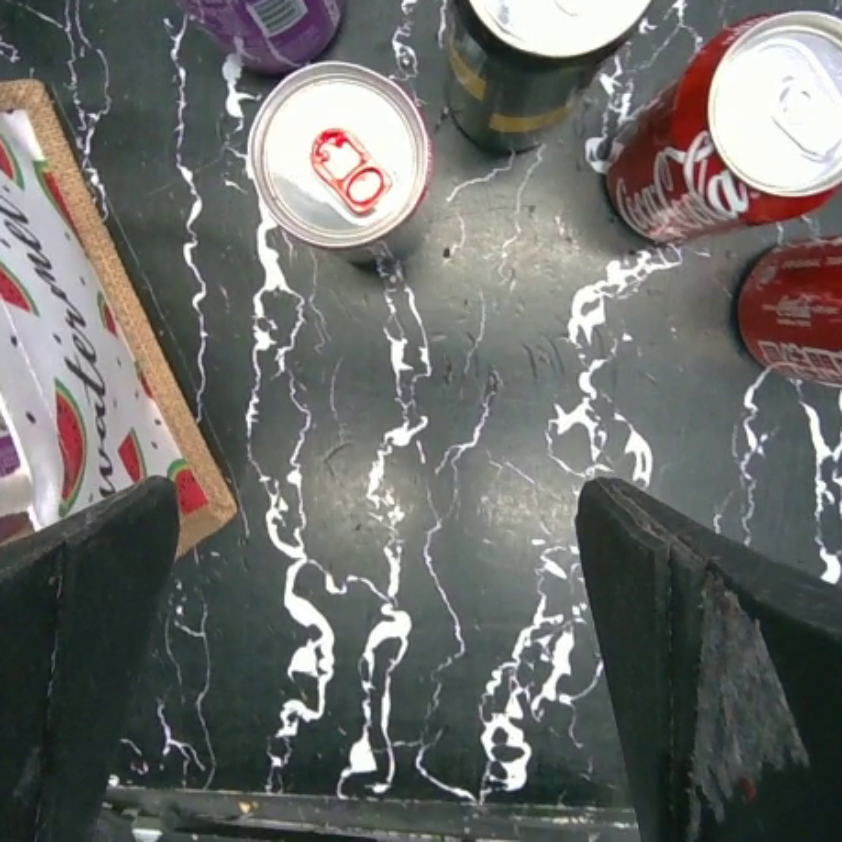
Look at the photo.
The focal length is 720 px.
1. Which do the jaws come closer to, the black can at (536, 26) or the red Coke can at (776, 112)?
The black can.
2. From the jaws, how far left or right is the purple can at (272, 11) in centimetres?
Left 4.1 cm.
